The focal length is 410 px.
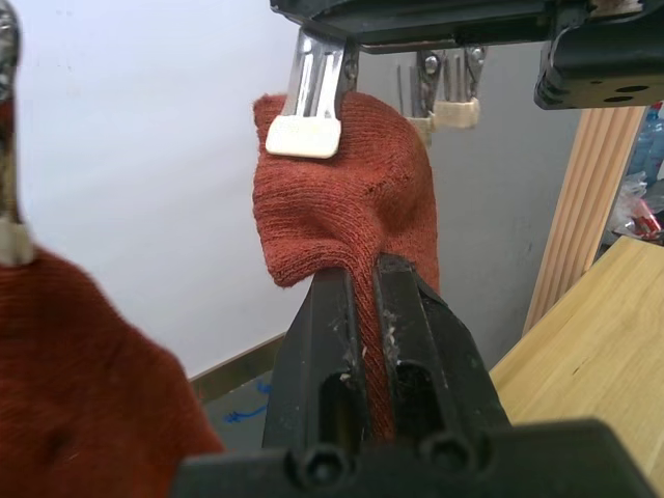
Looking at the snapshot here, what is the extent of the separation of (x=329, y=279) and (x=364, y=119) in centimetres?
5.0

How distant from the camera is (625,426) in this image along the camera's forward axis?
24.6 cm

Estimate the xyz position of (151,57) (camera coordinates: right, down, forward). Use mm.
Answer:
(-324, -326, 706)

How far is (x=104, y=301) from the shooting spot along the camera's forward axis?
0.119 metres

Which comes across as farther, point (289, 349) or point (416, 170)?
point (416, 170)

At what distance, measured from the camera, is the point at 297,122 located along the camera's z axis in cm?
11.6

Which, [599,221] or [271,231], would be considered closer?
[271,231]

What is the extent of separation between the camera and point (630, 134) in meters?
0.350

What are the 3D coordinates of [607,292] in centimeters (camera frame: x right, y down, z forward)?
(24.0, 4.2, 36.5)

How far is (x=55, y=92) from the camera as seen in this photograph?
641 millimetres

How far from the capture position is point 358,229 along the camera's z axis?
98 millimetres

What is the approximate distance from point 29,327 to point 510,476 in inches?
4.47

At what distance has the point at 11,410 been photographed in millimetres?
99

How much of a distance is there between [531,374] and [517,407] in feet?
0.113

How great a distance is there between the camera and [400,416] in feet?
0.207

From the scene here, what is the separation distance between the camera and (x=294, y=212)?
0.103 m

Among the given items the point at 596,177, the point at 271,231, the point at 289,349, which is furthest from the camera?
the point at 596,177

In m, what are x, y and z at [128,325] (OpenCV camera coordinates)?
(-0.064, 0.024, 0.124)

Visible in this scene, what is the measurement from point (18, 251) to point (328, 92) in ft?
0.296

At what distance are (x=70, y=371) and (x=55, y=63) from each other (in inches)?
27.93

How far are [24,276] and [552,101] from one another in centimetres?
14.3

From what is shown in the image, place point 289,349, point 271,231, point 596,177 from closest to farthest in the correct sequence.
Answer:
point 289,349 < point 271,231 < point 596,177

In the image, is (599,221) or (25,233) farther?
(599,221)
